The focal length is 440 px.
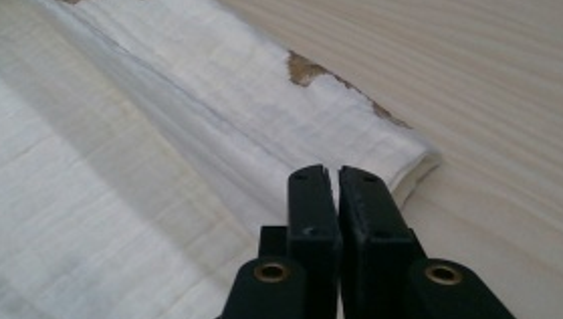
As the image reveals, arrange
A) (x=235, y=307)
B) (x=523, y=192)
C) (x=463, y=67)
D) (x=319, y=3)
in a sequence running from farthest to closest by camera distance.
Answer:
(x=319, y=3) → (x=463, y=67) → (x=523, y=192) → (x=235, y=307)

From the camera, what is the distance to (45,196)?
18.5cm

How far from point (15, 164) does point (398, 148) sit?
16.8cm

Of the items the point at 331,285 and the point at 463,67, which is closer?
the point at 331,285

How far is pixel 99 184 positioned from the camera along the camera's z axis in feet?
0.612

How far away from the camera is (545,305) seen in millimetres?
144

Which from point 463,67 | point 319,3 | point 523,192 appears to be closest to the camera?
point 523,192

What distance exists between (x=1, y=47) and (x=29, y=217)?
122 millimetres

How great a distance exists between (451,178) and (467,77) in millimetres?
61

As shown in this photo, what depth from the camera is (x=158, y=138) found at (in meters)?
0.200

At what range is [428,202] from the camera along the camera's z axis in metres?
0.171

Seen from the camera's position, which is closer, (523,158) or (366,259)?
(366,259)

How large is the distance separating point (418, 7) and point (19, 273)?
0.231 m

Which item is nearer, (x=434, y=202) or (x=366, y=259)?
(x=366, y=259)

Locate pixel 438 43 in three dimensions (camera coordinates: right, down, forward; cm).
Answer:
(8.1, -6.0, 22.6)

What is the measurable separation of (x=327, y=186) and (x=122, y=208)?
0.114 m

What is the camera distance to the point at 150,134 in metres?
0.201

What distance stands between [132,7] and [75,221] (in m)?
0.140

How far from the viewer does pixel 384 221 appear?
0.078 metres

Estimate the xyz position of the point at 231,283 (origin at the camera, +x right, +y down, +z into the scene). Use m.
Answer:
(-0.018, 0.045, 0.157)

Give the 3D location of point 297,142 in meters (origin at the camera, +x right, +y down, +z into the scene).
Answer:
(0.007, -0.007, 0.185)

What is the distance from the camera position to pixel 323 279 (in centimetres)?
7.5

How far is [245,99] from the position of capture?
0.690 feet
